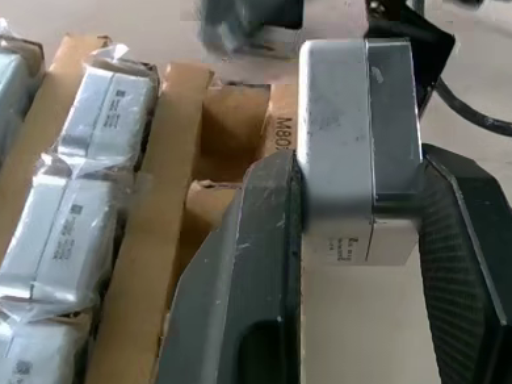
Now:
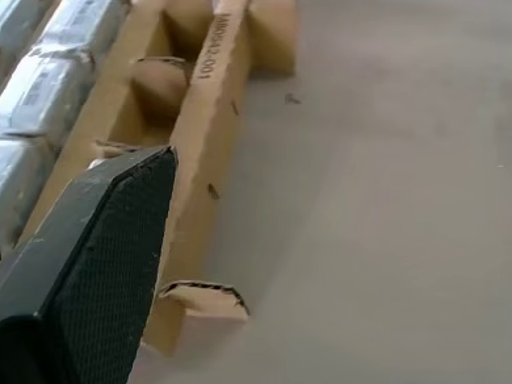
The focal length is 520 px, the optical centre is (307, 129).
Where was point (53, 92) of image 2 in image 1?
[93, 238]
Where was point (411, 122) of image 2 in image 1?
hidden
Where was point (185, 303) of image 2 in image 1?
out of view
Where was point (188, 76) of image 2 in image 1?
hidden
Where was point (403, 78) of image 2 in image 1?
hidden
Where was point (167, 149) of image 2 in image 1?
on the gripper
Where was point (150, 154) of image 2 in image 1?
on the gripper
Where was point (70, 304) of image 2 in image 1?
on the gripper
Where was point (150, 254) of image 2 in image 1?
on the gripper
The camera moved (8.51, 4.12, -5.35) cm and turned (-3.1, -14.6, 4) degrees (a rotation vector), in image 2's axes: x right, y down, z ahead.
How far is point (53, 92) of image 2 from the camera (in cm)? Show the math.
Same point in image 1: (93, 238)
Lens distortion: small
Corrected for the turn = (93, 238) rotated by (3.1, 14.6, -4) degrees = (244, 212)
Parallax in x = 244 - 53 = 191 px
Pixels from centre = 244 - 307 = -63 px
Depth = (focal length * move right - pixels from centre * move ahead) / parallax = (520 * 8.51 - (-63) * (-5.35)) / 191 = (4425.2 - 337.05) / 191 = 4088.15 / 191 = 21.4 cm
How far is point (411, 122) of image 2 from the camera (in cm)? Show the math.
Same point in image 1: hidden, so can't triangulate
Estimated depth: about 25.1 cm
